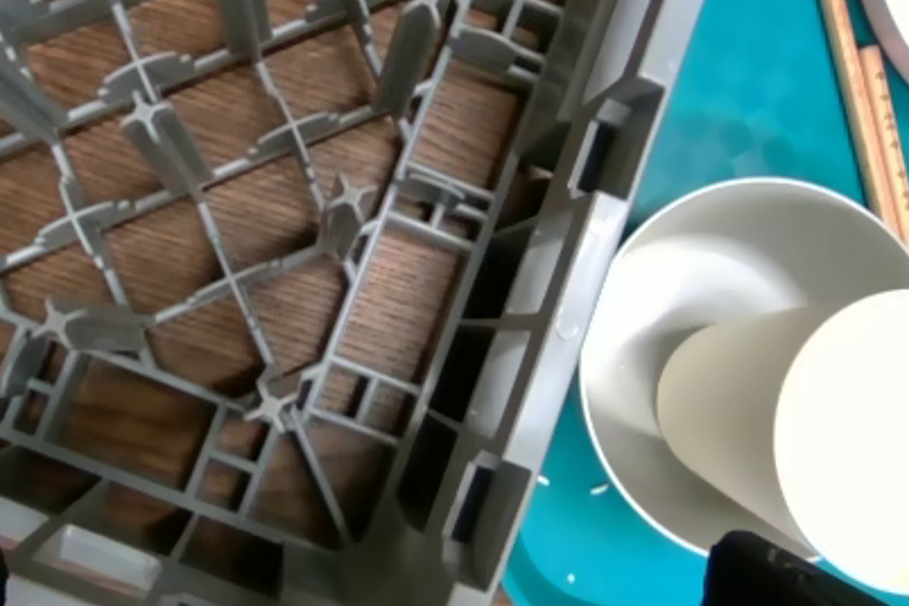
The gap between the jaw tips and the white cup at (860, 414) is about 6.1 inches.
To be level with the chopstick at (860, 64), the gripper must still advance 8.4 inches.
To center the chopstick at (860, 64) on the tool axis, the gripper moves 7.4 inches right and 1.3 inches up.
